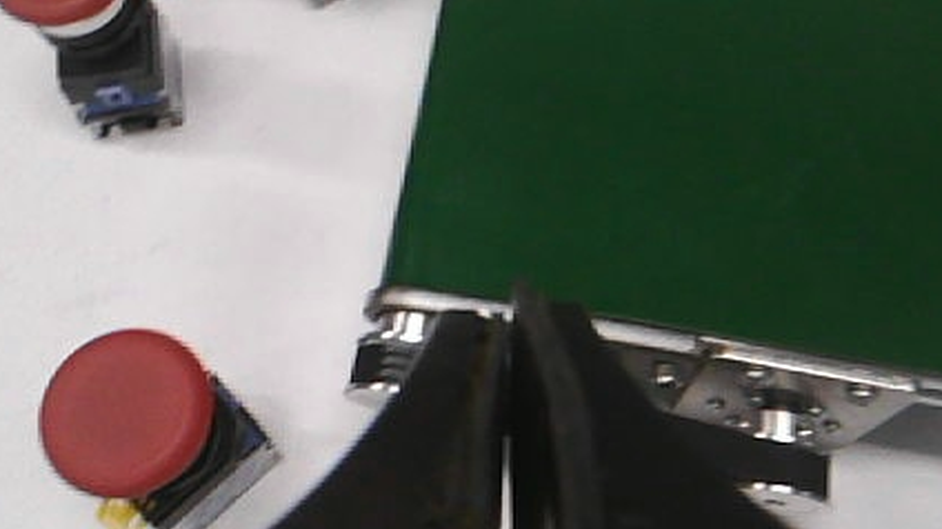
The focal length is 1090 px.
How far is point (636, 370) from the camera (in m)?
0.265
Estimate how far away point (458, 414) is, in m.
0.092
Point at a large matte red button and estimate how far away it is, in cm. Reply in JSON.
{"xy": [129, 403], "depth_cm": 24.6}
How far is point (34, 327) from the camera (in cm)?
33.1
